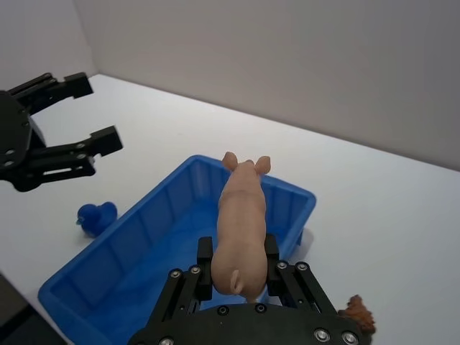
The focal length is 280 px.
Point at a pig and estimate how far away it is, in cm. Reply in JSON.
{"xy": [238, 265], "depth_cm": 14.6}
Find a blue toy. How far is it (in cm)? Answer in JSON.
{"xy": [95, 218], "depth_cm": 36.7}
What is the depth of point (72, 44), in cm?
78.1
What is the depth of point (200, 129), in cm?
59.0
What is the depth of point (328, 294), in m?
0.31
